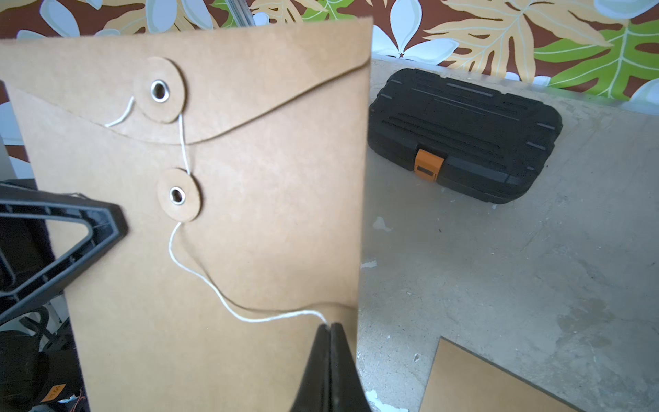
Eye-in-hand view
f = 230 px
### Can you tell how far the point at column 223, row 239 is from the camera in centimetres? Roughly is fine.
Close to 11 centimeters.

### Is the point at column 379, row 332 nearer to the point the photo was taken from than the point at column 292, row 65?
No.

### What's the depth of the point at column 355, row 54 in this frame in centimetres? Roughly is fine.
Close to 8 centimeters.

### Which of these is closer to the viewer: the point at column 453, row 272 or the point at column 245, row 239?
The point at column 245, row 239, it seems.

